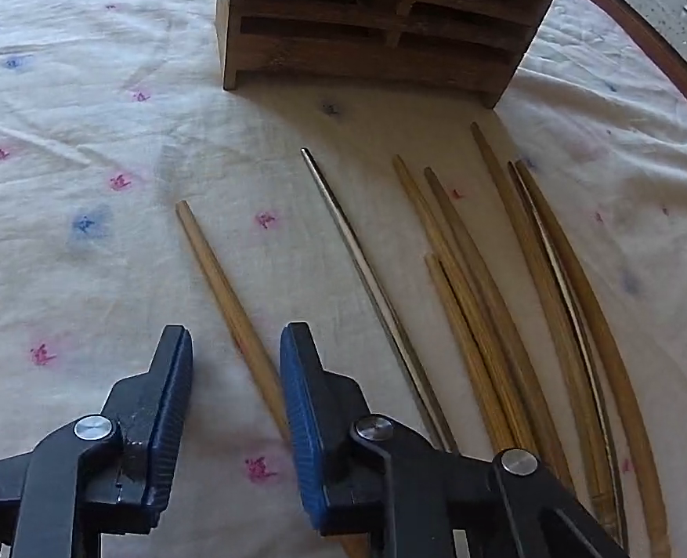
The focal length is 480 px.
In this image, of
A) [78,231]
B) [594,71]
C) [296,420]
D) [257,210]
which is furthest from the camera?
[594,71]

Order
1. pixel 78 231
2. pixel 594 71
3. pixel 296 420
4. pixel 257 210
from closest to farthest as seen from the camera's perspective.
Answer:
pixel 296 420, pixel 78 231, pixel 257 210, pixel 594 71

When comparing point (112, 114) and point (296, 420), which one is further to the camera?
point (112, 114)

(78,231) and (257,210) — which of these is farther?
(257,210)

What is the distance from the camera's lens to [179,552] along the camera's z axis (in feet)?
0.324

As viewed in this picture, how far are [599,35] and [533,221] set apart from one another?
0.296 meters

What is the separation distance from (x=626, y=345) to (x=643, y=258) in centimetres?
5.7

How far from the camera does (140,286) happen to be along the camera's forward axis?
12.9 cm

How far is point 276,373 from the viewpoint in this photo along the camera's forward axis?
129mm

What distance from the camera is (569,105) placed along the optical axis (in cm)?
25.9

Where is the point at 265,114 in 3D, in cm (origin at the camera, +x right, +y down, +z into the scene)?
(-2.9, -6.4, 17.9)

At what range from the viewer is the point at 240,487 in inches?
4.40

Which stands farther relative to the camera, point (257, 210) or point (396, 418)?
point (257, 210)

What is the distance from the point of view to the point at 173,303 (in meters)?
0.130

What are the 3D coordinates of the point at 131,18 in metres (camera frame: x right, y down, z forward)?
(-0.097, -0.124, 0.190)

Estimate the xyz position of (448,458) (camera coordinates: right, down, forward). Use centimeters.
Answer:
(2.1, 3.4, 8.7)

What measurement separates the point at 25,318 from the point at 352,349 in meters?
0.094

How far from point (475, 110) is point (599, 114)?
11.3cm

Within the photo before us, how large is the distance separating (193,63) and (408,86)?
0.329 ft

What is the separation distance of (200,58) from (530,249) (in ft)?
0.524

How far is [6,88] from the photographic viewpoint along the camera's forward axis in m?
0.148

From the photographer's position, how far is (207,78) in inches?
7.12

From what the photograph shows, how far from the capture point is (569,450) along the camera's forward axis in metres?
0.145
